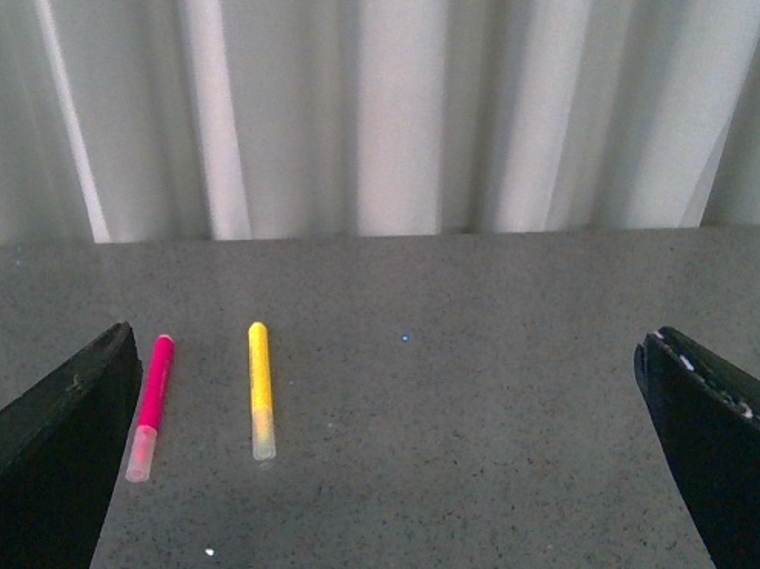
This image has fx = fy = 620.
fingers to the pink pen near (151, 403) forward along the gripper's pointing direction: 24.0 cm.
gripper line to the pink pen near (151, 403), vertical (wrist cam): 28.0 cm down.
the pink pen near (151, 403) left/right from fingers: 13.9 cm to the left.
